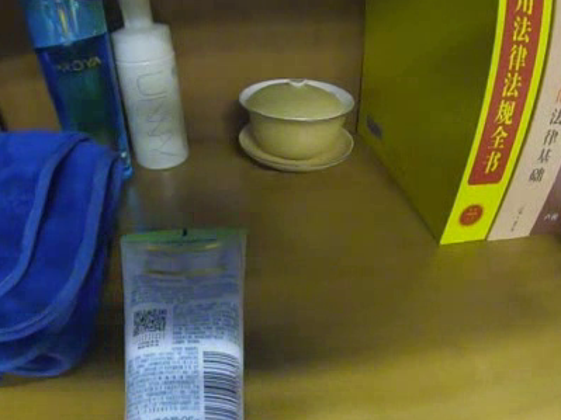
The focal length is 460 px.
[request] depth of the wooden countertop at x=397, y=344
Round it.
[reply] about 9 in
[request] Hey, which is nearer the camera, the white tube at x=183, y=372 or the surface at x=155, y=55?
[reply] the white tube at x=183, y=372
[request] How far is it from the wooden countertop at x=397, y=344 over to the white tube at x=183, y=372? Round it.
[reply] about 6 in
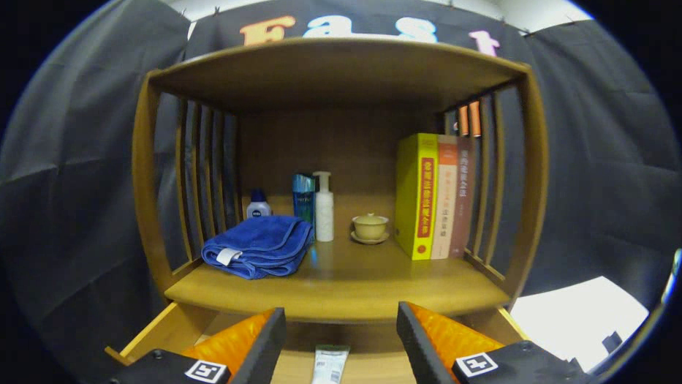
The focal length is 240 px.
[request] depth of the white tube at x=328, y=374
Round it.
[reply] about 9 in
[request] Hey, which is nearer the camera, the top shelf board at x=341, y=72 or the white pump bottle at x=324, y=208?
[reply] the top shelf board
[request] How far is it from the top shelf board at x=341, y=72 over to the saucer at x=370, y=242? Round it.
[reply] about 17 in
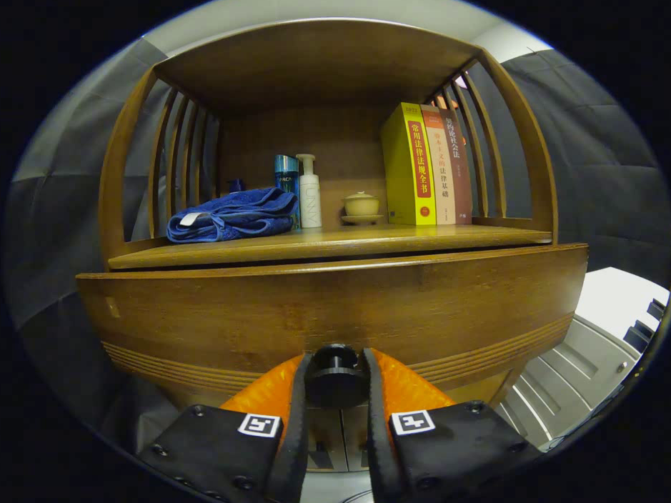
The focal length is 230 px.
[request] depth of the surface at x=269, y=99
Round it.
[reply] about 18 in
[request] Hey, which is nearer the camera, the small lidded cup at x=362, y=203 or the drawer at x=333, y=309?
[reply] the drawer
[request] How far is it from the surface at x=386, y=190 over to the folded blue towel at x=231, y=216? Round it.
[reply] about 15 in
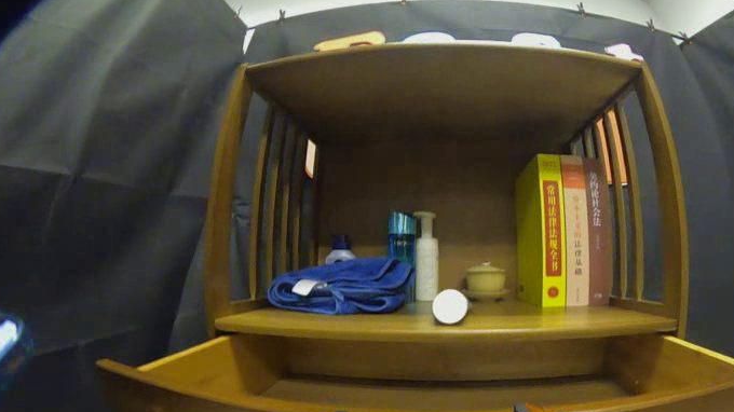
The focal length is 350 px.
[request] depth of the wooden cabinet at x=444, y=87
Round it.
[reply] about 21 in
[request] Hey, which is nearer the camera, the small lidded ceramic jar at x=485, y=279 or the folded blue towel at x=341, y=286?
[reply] the folded blue towel
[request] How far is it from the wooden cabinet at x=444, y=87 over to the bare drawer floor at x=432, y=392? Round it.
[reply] about 21 in
